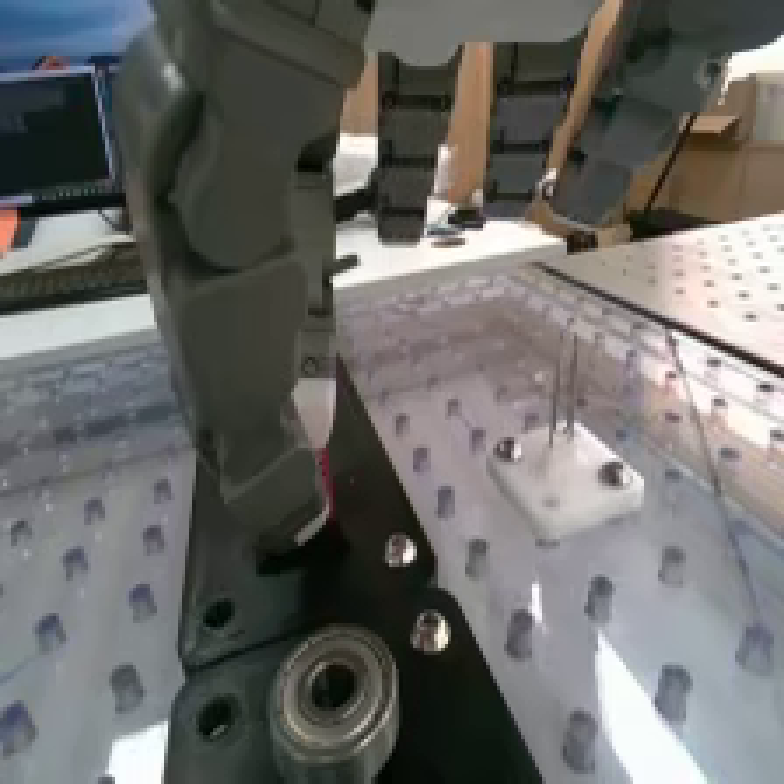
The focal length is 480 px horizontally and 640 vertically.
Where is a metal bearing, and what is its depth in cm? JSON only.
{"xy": [313, 726], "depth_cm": 8.3}
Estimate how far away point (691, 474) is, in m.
0.168
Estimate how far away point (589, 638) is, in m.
0.120
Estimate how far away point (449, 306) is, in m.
0.334
